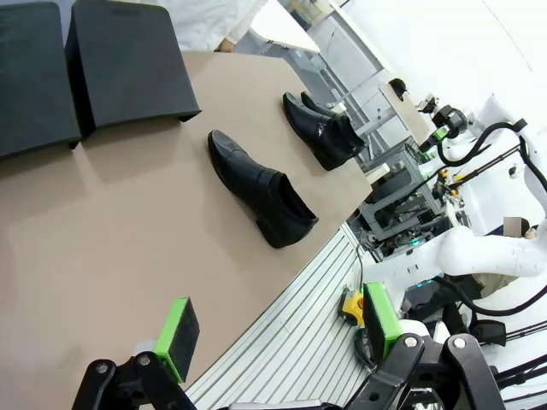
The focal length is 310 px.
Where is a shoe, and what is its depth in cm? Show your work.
Position in the image: (285, 219)
Edges: (218, 131), (300, 239)
Apparent size = sqrt((300 - 218)^2 + (239 - 131)^2) = 136 px
Actual size: about 26.8 cm
Depth = focal length * actual size / apparent size = 310 * 26.8 / 136 = 61.1 cm
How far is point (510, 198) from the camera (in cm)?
244.0
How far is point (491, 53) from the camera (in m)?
2.494
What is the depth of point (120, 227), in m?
0.408
